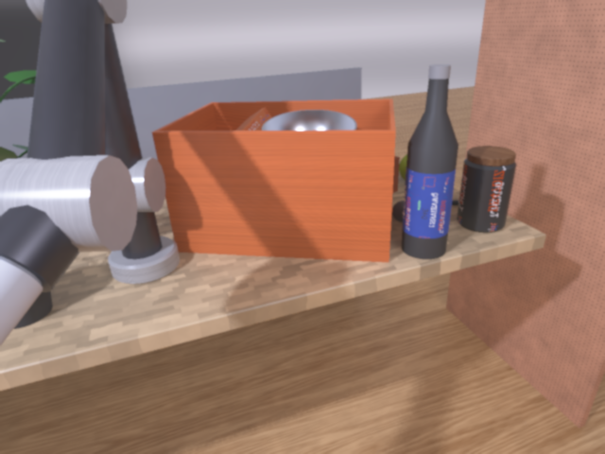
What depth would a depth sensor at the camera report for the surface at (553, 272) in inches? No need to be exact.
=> 43 inches
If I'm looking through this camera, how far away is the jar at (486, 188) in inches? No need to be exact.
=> 29 inches
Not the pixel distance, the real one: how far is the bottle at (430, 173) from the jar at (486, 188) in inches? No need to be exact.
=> 6 inches
